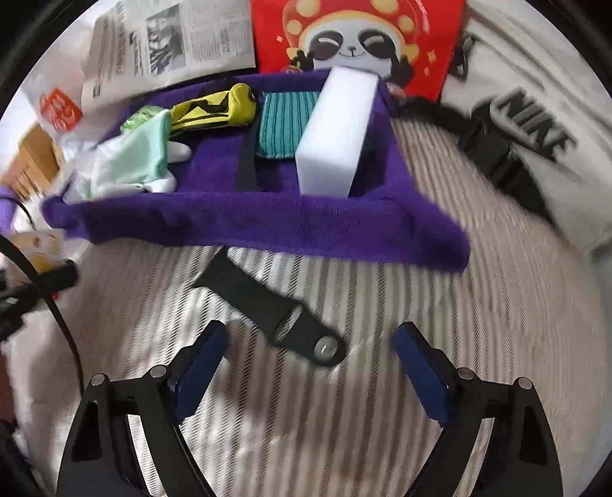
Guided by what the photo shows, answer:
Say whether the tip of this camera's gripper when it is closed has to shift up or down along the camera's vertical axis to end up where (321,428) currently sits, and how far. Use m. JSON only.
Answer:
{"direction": "down", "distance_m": 0.045}

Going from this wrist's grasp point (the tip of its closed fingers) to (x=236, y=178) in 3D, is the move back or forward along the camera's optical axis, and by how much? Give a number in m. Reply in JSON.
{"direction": "forward", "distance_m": 0.022}

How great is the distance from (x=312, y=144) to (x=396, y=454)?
160 millimetres

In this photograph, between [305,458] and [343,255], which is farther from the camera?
[343,255]

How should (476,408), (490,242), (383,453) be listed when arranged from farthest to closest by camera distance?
(490,242) > (383,453) > (476,408)

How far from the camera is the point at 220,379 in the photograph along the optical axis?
0.10m

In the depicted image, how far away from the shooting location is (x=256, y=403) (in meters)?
0.10

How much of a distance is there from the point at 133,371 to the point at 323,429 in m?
0.12

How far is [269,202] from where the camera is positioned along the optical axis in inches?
4.33

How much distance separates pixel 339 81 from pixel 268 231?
0.10 meters

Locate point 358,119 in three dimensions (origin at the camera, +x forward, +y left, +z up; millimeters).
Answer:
(104, -24, 72)

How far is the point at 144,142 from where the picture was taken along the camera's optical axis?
0.15m

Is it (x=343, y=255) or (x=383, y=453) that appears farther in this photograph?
(x=343, y=255)

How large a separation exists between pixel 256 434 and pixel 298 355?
4.8cm

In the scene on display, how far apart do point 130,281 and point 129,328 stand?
34mm

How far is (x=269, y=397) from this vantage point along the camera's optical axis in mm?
100

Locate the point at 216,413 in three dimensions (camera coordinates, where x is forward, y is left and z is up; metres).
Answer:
(0.095, 0.048, -0.078)

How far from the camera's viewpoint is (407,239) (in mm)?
117

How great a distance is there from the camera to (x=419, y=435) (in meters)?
0.09

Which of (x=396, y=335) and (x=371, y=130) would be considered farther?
(x=371, y=130)

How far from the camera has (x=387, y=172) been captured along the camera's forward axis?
12.0 centimetres

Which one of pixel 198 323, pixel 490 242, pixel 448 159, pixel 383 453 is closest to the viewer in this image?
pixel 383 453

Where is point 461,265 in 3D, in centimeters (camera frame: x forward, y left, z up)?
(12.4, -9.3, -0.4)

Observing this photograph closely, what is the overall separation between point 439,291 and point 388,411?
0.07m

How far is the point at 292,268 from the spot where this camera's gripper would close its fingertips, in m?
0.03

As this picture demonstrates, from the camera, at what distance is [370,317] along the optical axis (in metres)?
0.12

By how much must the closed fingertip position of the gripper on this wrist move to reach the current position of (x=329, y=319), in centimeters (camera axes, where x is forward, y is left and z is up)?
(-1.2, -0.9, 0.6)
